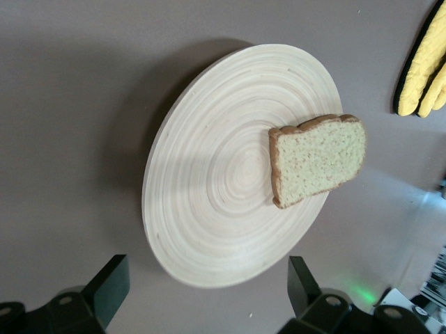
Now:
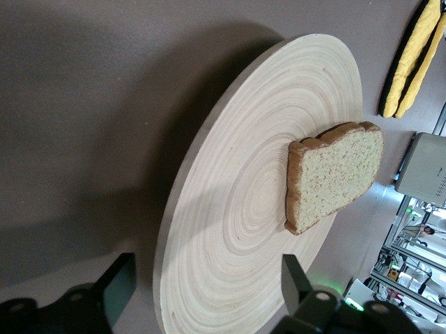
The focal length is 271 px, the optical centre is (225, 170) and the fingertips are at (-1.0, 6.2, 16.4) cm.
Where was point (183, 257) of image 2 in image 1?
[167, 200]
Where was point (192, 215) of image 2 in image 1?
[173, 170]
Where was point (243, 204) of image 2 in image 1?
[226, 174]
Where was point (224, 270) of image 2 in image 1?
[209, 223]
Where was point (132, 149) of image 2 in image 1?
[134, 125]
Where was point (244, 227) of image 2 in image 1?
[228, 194]
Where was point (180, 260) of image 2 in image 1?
[164, 201]
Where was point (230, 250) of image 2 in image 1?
[215, 209]
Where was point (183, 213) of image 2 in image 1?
[162, 167]
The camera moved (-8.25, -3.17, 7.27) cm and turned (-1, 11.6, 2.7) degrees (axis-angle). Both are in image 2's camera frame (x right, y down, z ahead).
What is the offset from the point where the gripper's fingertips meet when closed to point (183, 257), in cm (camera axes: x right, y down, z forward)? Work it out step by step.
In image 1: (167, 200)
Lens distortion: small
Without the rotation = (167, 200) rotated by (1, -11.6, -2.7) degrees = (108, 201)
Disparity in x = 108 − 183 = -75 px
Pixels from centre = 108 − 225 = -117 px
Depth = (focal length × move right − pixels from centre × move ahead) / disparity = (271 × (-8.25) − (-117) × 7.27) / (-75) = (-2235.75 − (-850.59)) / (-75) = -1385.16 / (-75) = 18.5 cm
Right of the camera = (x − centre x) × depth / focal length = (183 − 225) × 18.5 / 271 = -2.9 cm
Down from the camera = (y − centre y) × depth / focal length = (257 − 170) × 18.5 / 271 = 5.9 cm
From the fingertips = (right, down, depth) − fingertips = (-2.9, 5.9, 18.5) − (-1.0, 6.2, 16.4) = (-1.9, -0.3, 2.1) cm
Would the fingertips close on that exact spot? no
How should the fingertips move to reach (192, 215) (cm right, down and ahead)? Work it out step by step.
In image 1: (173, 170)
Lens distortion: small
Without the rotation = (173, 170) rotated by (1, -11.6, -2.7) degrees = (113, 169)
Disparity in x = 113 − 192 = -79 px
Pixels from centre = 113 − 225 = -112 px
Depth = (focal length × move right − pixels from centre × move ahead) / disparity = (271 × (-8.25) − (-112) × 7.27) / (-79) = (-2235.75 − (-814.24)) / (-79) = -1421.51 / (-79) = 18.0 cm
Right of the camera = (x − centre x) × depth / focal length = (192 − 225) × 18.0 / 271 = -2.2 cm
Down from the camera = (y − centre y) × depth / focal length = (215 − 170) × 18.0 / 271 = 3.0 cm
From the fingertips = (right, down, depth) − fingertips = (-2.2, 3.0, 18.0) − (-1.0, 6.2, 16.4) = (-1.2, -3.2, 1.6) cm
Would the fingertips close on that exact spot? no
